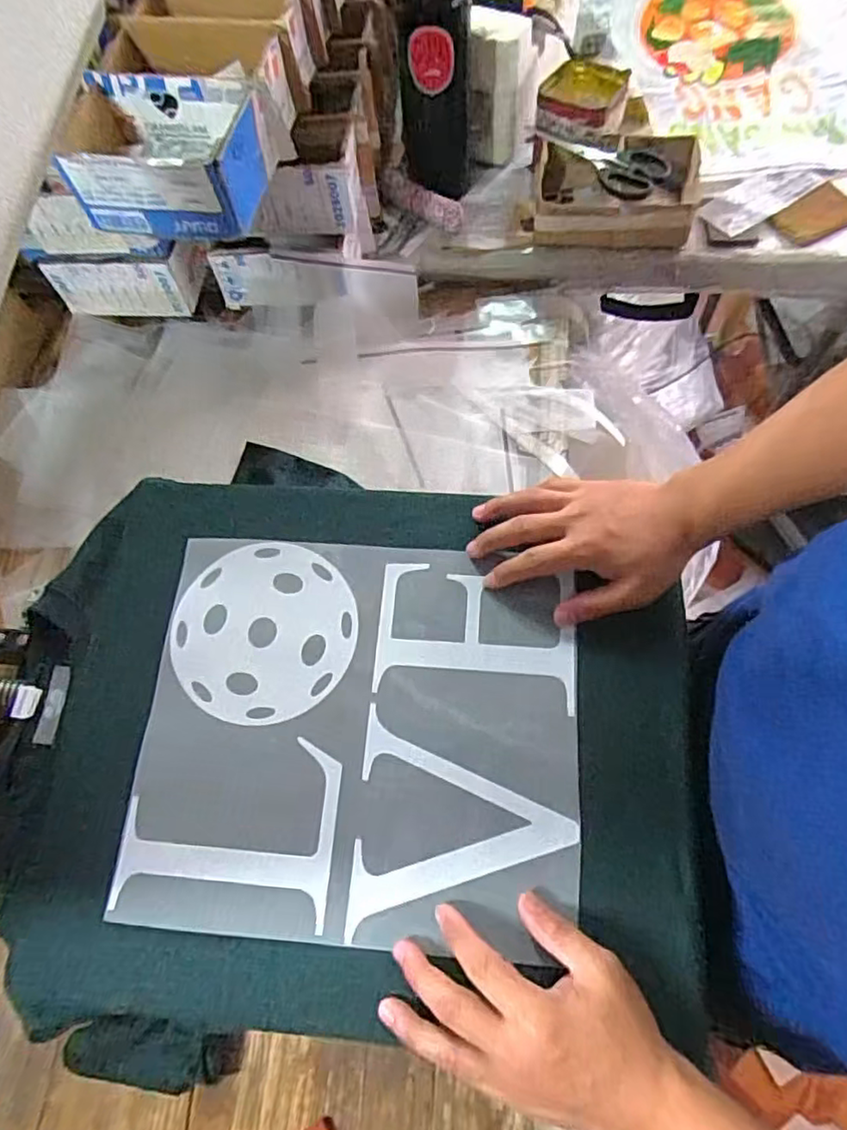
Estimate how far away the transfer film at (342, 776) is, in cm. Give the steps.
Edge pixels: (138, 751), (577, 751)
True size ~ 32.4 cm
Size in pixels = 577 - 138 = 439 px
Focal length ~ 630 px
Distance = focal length * true size / size in pixels = 630 * 32.4 / 439 = 46.5 cm
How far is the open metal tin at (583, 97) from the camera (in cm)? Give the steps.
Edge pixels: (536, 98), (627, 97)
True size ~ 10.7 cm
Size in pixels = sqrt((627 - 536)**2 + (98 - 97)**2) = 91 px
Distance = focal length * true size / size in pixels = 630 * 10.7 / 91 = 74.1 cm
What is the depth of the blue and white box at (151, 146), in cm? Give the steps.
Edge pixels: (55, 159), (269, 159)
True size ~ 19.1 cm
Size in pixels = 269 - 55 = 214 px
Distance = focal length * true size / size in pixels = 630 * 19.1 / 214 = 56.2 cm
